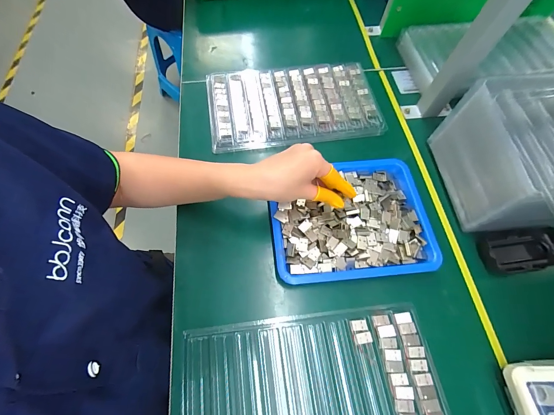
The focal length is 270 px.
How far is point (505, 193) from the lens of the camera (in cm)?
34.9

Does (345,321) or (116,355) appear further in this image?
(345,321)

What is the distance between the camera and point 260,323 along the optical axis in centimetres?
34.3

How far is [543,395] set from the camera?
0.988ft

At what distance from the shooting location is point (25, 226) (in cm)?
18.8

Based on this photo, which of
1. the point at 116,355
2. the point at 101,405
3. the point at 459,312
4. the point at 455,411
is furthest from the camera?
the point at 459,312

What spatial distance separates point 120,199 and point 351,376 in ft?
1.226

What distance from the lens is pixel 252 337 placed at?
33.6 cm

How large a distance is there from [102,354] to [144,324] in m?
0.065

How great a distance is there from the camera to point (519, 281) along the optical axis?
1.294 feet

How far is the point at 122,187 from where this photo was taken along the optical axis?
0.352 m

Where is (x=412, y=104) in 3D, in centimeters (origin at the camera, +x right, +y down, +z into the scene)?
(25.0, -19.2, 52.0)

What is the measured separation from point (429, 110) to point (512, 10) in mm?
167

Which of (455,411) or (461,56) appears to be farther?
(461,56)

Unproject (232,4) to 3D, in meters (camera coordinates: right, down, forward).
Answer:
(-0.111, -0.498, 0.658)

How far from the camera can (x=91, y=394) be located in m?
0.187

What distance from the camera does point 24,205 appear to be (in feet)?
0.631

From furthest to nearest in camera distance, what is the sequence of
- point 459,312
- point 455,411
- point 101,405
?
1. point 459,312
2. point 455,411
3. point 101,405

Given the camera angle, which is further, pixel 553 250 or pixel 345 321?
pixel 553 250

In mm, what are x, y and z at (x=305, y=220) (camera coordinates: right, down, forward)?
(38, 18, 385)

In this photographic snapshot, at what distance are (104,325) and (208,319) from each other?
14.3cm

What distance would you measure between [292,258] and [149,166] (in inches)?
8.86

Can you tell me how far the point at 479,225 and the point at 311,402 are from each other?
0.319m
